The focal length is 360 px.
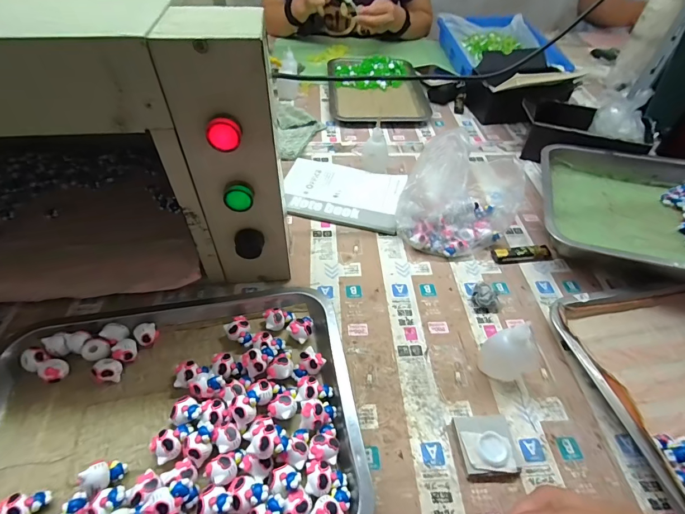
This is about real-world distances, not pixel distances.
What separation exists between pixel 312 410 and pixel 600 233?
0.482 metres

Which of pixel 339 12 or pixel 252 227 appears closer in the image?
pixel 252 227

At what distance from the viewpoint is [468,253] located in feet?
1.628

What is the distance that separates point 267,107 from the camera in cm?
30.1

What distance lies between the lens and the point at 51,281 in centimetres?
44.3

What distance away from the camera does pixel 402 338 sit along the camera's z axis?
41.6 cm

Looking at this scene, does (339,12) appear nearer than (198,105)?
No

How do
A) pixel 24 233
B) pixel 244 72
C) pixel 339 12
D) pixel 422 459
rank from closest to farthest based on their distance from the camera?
pixel 244 72, pixel 422 459, pixel 24 233, pixel 339 12

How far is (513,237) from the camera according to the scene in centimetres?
53.7

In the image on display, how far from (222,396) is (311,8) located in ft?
2.925

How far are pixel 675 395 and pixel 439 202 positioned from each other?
0.333 metres

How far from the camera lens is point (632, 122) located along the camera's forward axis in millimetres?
554

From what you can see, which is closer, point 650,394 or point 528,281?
point 650,394

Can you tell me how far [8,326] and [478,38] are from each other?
3.555 feet

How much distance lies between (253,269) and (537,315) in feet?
1.151

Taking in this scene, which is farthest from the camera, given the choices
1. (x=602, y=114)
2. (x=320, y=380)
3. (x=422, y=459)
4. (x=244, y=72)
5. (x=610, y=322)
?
(x=602, y=114)

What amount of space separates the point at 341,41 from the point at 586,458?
1038mm

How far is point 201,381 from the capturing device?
344 mm

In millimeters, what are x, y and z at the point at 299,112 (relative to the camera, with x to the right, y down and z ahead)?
(-84, -281, 706)

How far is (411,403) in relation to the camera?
0.367 metres

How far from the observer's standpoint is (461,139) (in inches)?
19.62

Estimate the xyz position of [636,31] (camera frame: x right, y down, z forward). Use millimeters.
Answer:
(574, -441, 710)

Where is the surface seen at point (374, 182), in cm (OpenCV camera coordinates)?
(5.3, -12.3, 60.6)
